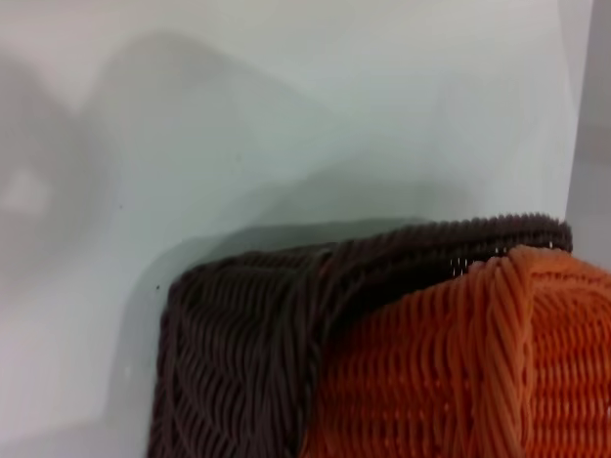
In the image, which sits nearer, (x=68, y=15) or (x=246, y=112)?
(x=68, y=15)

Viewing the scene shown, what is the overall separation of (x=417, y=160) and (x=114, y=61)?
0.737ft

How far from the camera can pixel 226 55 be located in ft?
0.825

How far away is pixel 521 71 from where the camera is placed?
463mm

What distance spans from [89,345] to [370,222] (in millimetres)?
186

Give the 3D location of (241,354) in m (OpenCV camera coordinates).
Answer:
(-0.022, 0.044, 0.208)

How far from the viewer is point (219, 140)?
26.2 cm

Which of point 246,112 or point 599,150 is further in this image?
point 599,150

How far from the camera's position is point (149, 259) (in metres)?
0.252

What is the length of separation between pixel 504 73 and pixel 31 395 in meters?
0.378

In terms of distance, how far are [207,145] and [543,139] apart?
0.380m

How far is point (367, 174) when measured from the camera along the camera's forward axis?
13.83 inches

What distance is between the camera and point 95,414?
25.5 centimetres

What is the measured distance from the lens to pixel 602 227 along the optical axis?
78.2cm

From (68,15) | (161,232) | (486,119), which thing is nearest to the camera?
(68,15)

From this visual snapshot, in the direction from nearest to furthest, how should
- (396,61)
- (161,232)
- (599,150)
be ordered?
(161,232) < (396,61) < (599,150)

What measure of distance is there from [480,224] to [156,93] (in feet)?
0.517

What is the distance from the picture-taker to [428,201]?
1.360 ft

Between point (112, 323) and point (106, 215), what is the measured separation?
48 mm

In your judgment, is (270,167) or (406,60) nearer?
(270,167)

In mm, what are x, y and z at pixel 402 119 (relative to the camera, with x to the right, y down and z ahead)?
(59, -67, 362)

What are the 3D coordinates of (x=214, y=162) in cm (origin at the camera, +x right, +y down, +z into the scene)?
(-4.0, -3.0, 26.3)

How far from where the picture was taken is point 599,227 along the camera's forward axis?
30.78 inches
